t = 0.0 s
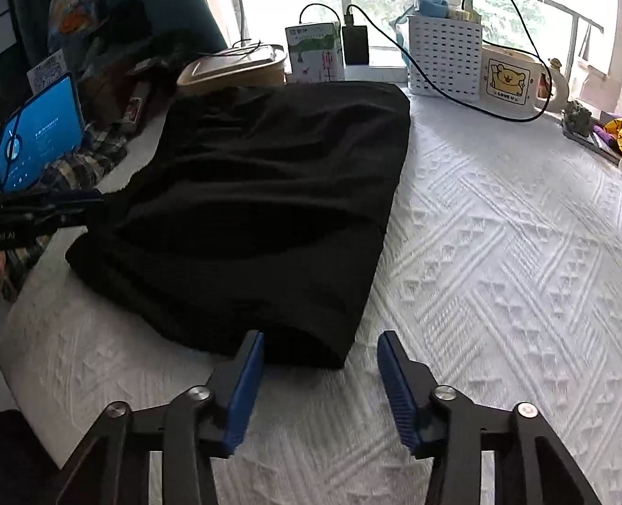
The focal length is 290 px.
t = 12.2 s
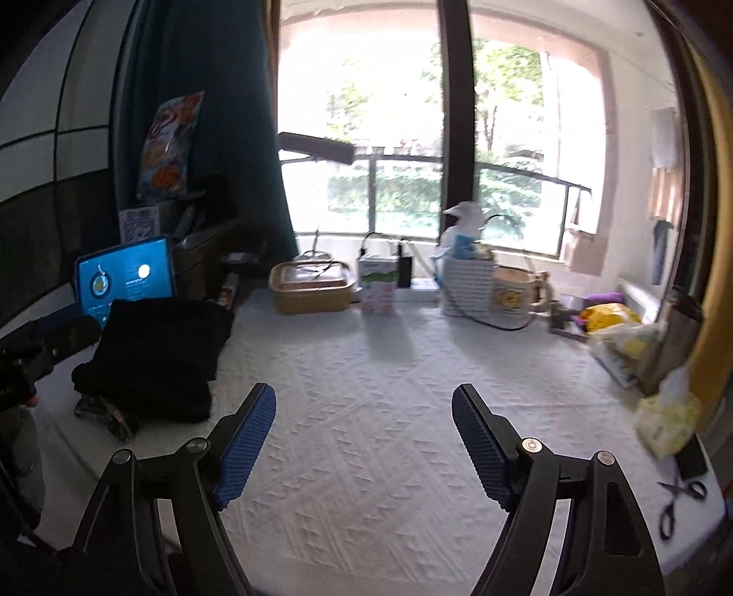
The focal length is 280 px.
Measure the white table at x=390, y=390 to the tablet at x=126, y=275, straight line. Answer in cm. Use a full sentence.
The straight-line distance between the white table at x=390, y=390 and the tablet at x=126, y=275 is 54.7 cm.
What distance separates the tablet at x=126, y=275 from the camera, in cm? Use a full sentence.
In this image, the depth of the tablet at x=126, y=275 is roughly 41.9 cm.
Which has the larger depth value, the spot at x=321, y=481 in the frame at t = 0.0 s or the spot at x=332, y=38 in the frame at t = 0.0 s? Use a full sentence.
Between the spot at x=321, y=481 in the frame at t = 0.0 s and the spot at x=332, y=38 in the frame at t = 0.0 s, the more distant from the lens is the spot at x=332, y=38 in the frame at t = 0.0 s.
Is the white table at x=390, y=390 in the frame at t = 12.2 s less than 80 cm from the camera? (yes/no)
yes
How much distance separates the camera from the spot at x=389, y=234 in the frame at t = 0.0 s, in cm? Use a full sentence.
Seen from the camera, the spot at x=389, y=234 in the frame at t = 0.0 s lies at a depth of 17.2 cm.
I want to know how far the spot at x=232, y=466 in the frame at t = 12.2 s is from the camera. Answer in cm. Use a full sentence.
The range from the camera to the spot at x=232, y=466 in the frame at t = 12.2 s is 6.9 cm.
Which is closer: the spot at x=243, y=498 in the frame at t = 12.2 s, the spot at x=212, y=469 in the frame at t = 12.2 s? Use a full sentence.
Looking at the spot at x=243, y=498 in the frame at t = 12.2 s and the spot at x=212, y=469 in the frame at t = 12.2 s, the camera sits closer to the spot at x=212, y=469 in the frame at t = 12.2 s.
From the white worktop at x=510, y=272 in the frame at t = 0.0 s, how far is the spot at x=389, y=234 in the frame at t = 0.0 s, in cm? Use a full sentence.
From the white worktop at x=510, y=272 in the frame at t = 0.0 s to the spot at x=389, y=234 in the frame at t = 0.0 s it is 7.9 cm.
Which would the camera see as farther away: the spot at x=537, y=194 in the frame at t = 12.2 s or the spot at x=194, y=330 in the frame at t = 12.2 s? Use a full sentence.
When the spot at x=537, y=194 in the frame at t = 12.2 s and the spot at x=194, y=330 in the frame at t = 12.2 s are compared by camera distance, the farther is the spot at x=537, y=194 in the frame at t = 12.2 s.
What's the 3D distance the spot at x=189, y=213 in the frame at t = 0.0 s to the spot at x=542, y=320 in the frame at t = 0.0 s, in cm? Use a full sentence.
The 3D distance between the spot at x=189, y=213 in the frame at t = 0.0 s and the spot at x=542, y=320 in the frame at t = 0.0 s comes to 21.0 cm.
